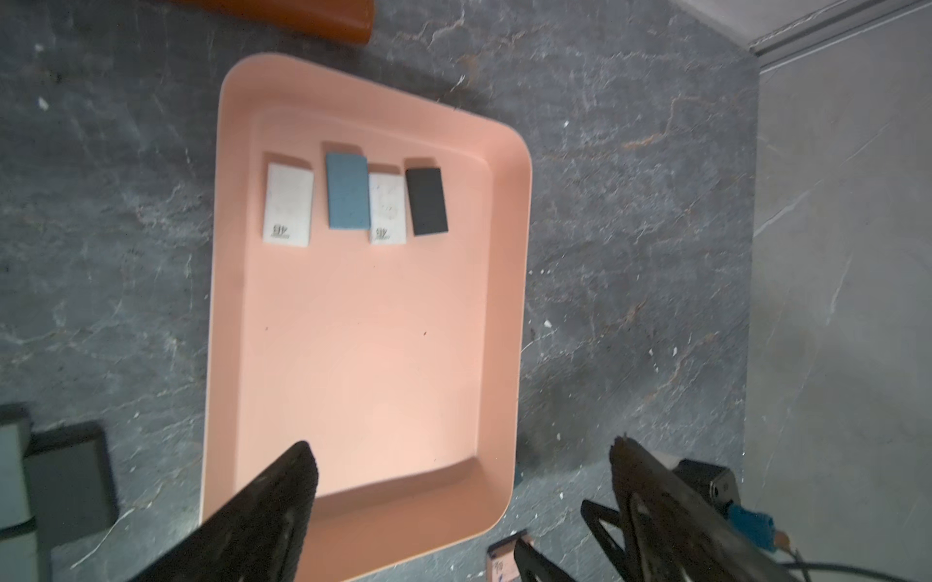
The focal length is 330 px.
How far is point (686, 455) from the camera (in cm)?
41.3
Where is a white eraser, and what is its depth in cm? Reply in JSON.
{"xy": [289, 188], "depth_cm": 19.3}
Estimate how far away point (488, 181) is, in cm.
26.1
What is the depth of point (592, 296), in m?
0.326
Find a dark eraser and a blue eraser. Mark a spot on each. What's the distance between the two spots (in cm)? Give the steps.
Dark eraser: pixel (425, 185), depth ~ 23.0 cm
Blue eraser: pixel (347, 168), depth ~ 20.6 cm
Difference across the image ~ 4.6 cm
Depth difference = 23.0 - 20.6 = 2.4 cm
Straight-line distance = sqrt(difference across the image**2 + depth difference**2) = sqrt(4.6**2 + 2.4**2) = 5.2 cm
